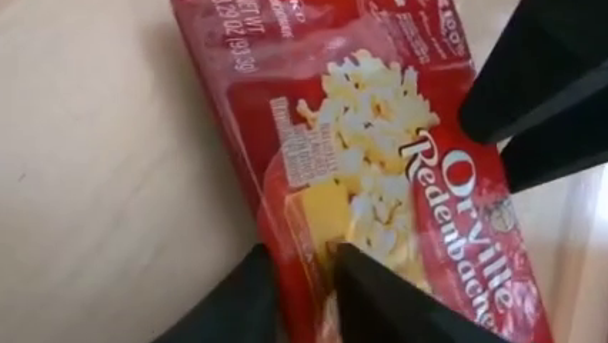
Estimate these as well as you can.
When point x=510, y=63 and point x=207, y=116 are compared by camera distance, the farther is point x=510, y=63.
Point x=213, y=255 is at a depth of 94 mm.
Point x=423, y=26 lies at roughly 122 mm from the camera.
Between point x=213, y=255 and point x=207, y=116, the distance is 29 mm.
